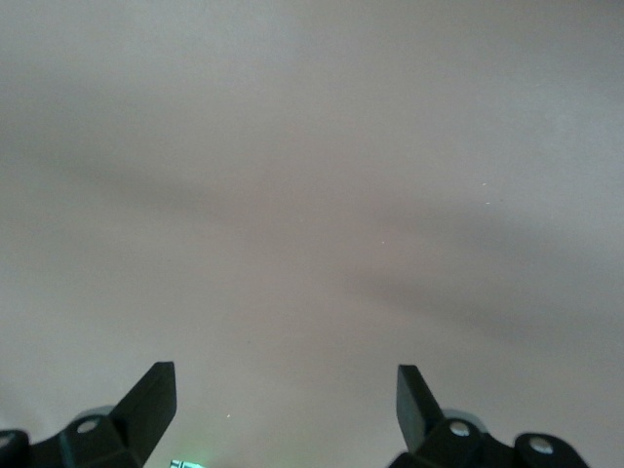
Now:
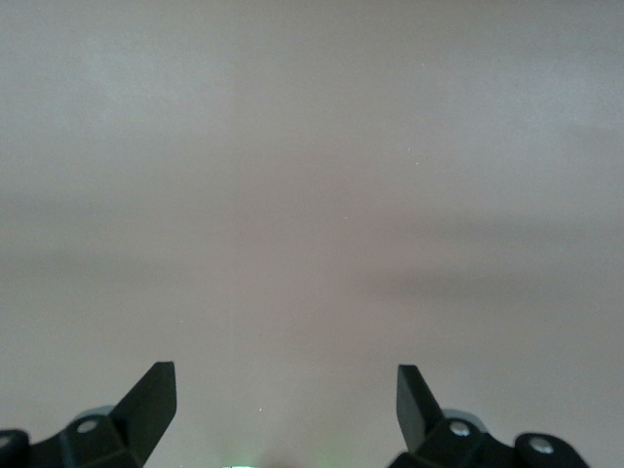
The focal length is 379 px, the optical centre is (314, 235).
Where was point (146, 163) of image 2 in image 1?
[165, 115]
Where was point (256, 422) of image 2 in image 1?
[220, 427]
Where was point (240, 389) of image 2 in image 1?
[211, 390]
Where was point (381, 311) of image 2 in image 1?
[391, 354]
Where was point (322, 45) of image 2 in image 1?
[419, 26]
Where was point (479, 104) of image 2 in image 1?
[588, 154]
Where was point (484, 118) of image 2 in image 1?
[587, 172]
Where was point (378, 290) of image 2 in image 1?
[395, 331]
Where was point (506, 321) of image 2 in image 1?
[527, 402]
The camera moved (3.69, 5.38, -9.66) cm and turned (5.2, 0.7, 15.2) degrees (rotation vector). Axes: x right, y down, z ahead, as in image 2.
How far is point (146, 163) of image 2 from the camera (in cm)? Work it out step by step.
Same point in image 1: (165, 115)
Lens distortion: small
Corrected for the turn = (165, 115) rotated by (-5.2, -0.7, -15.2) degrees = (141, 194)
Parallax in y = 194 - 163 = 31 px
Pixels from centre = 194 - 235 = -41 px
Depth = (focal length × move down - pixels from centre × move ahead) / parallax = (379 × 5.38 - (-41) × (-9.66)) / 31 = (2039.02 - 396.06) / 31 = 1642.96 / 31 = 53.0 cm
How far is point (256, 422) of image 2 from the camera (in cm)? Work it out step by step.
Same point in image 1: (220, 427)
Lens distortion: small
Corrected for the turn = (220, 427) rotated by (-5.2, -0.7, -15.2) degrees = (271, 493)
Parallax in y = 493 - 422 = 71 px
Pixels from centre = 493 - 235 = 258 px
Depth = (focal length × move down - pixels from centre × move ahead) / parallax = (379 × 5.38 - 258 × (-9.66)) / 71 = (2039.02 - (-2492.28)) / 71 = 4531.3 / 71 = 63.8 cm
